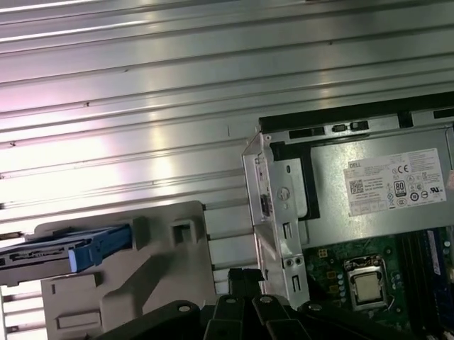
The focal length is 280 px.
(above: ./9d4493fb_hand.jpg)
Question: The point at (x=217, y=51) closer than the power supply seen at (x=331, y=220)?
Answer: no

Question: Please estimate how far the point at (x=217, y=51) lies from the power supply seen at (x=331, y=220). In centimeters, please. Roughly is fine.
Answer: approx. 28 centimetres

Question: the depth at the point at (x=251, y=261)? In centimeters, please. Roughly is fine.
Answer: approx. 37 centimetres

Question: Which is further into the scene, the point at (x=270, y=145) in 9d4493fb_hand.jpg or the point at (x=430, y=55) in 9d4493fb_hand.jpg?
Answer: the point at (x=430, y=55) in 9d4493fb_hand.jpg

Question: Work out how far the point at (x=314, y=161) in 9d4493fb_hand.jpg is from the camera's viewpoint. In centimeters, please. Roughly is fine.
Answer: approx. 21 centimetres

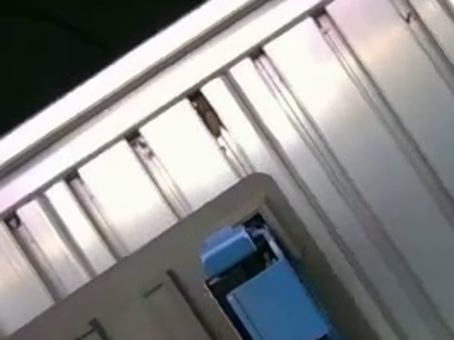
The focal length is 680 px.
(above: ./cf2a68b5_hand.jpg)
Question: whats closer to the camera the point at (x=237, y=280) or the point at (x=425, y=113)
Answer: the point at (x=237, y=280)

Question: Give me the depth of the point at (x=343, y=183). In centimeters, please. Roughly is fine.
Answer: approx. 36 centimetres

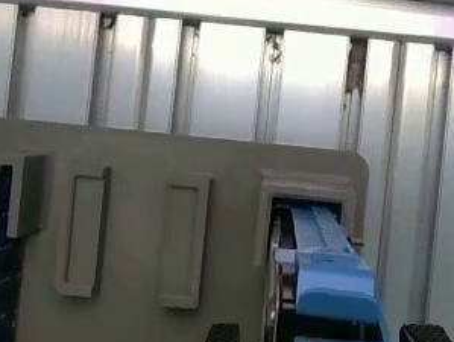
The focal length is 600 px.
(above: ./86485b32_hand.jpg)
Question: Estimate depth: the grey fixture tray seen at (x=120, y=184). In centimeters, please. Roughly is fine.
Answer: approx. 28 centimetres

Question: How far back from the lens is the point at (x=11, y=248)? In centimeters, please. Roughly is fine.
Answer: approx. 28 centimetres

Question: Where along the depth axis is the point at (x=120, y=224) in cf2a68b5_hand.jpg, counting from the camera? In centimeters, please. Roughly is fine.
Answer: approx. 37 centimetres

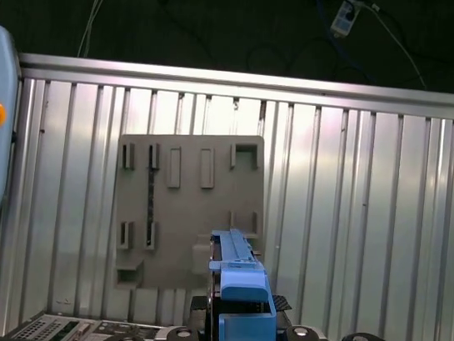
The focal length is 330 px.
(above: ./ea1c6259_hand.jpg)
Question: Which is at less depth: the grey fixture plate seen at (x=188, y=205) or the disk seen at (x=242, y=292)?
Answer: the disk

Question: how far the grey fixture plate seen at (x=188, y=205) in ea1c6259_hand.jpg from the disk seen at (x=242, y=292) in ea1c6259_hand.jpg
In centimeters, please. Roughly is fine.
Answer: approx. 34 centimetres

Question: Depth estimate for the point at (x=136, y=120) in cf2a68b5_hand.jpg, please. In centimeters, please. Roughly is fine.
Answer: approx. 37 centimetres

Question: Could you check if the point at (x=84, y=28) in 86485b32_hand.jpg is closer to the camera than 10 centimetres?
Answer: no

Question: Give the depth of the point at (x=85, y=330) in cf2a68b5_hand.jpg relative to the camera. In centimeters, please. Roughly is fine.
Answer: approx. 35 centimetres

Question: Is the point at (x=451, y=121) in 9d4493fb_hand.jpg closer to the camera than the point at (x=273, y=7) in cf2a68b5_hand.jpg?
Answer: yes

